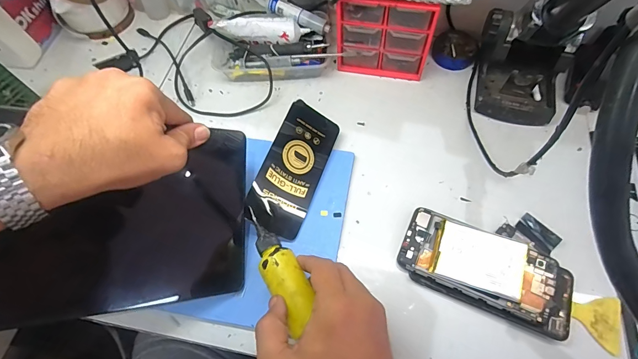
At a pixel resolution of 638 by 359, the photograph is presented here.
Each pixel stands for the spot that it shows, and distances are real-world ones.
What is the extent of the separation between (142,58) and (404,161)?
16.73 inches

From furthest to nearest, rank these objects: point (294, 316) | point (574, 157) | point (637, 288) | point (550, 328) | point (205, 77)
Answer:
point (205, 77) → point (574, 157) → point (550, 328) → point (294, 316) → point (637, 288)

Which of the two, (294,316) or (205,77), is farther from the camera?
(205,77)

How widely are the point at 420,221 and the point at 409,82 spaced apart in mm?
220

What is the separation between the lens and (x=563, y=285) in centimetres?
35.2

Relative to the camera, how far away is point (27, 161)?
23.1 centimetres

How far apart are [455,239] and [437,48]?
11.58 inches

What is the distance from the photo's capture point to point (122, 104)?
0.263 metres

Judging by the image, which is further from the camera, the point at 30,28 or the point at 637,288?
the point at 30,28

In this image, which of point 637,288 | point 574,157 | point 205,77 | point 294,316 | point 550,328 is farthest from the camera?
point 205,77

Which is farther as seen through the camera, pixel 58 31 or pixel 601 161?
pixel 58 31

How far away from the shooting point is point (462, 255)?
14.24 inches

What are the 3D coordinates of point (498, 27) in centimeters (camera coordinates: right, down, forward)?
(22.3, -18.9, 41.5)

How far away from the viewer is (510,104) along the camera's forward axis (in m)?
0.435

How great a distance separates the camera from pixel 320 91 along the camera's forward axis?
0.494m

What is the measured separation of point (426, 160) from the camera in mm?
438

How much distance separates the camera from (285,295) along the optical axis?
0.306 meters

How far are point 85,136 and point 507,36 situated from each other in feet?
1.500

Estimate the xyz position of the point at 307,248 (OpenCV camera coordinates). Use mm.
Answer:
(-12, 77, 386)

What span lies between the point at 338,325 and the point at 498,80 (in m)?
0.410

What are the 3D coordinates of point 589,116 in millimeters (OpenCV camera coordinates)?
(367, -85, 446)

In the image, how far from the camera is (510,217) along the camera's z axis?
0.392 meters

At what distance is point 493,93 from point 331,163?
10.17 inches
